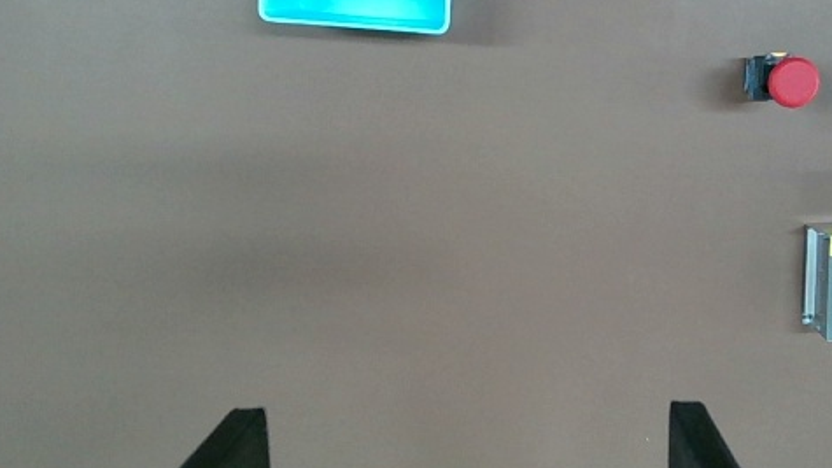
To land the fingertips on the red button at (796, 78), translate the gripper 8.7 inches to the right, 3.8 inches up and 14.1 inches forward.
